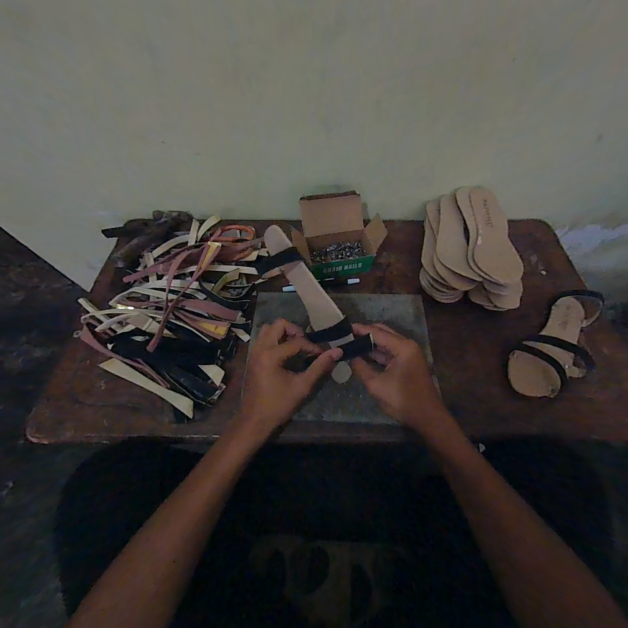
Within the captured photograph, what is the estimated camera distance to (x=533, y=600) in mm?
238

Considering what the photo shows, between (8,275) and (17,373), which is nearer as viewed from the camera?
(17,373)

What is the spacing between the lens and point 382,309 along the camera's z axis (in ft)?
1.531

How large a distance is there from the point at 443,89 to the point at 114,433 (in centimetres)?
76.8

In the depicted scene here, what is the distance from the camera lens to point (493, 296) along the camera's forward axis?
45.8cm

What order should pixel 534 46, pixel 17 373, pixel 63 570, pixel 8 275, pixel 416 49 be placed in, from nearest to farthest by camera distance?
pixel 63 570 < pixel 534 46 < pixel 416 49 < pixel 17 373 < pixel 8 275

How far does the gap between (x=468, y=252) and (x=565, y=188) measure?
1.211 feet

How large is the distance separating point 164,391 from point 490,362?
1.703 feet

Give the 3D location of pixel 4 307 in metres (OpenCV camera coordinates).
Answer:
(-1.134, -0.025, 0.974)

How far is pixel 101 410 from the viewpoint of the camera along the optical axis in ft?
1.339

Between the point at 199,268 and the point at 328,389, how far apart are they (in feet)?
0.947

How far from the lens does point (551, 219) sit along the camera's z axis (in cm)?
64.2

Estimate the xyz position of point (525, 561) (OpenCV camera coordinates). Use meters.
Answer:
(0.197, 0.231, 0.248)

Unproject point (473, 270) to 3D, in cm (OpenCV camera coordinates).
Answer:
(27.0, -7.4, 45.0)

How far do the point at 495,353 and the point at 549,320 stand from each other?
13.2 centimetres

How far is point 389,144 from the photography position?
0.541 metres

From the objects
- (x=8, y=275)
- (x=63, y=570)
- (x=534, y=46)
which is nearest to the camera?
(x=63, y=570)

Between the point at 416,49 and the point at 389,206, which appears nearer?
the point at 416,49

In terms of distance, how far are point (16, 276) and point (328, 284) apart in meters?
1.265

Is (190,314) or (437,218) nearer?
(190,314)

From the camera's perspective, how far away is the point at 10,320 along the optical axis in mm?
948

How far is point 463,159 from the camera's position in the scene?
19.46 inches

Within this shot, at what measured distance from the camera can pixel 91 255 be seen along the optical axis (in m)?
0.746
